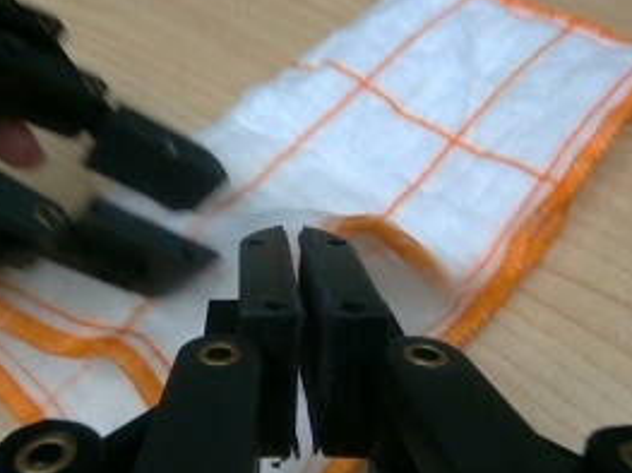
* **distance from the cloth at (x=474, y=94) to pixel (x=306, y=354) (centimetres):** 16.5
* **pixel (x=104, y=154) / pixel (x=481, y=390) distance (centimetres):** 12.5
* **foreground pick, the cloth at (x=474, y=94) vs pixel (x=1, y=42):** pixel (x=1, y=42)
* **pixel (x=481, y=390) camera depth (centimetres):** 6.5
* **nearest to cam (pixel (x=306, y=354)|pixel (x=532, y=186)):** pixel (x=306, y=354)
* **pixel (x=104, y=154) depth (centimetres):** 14.9
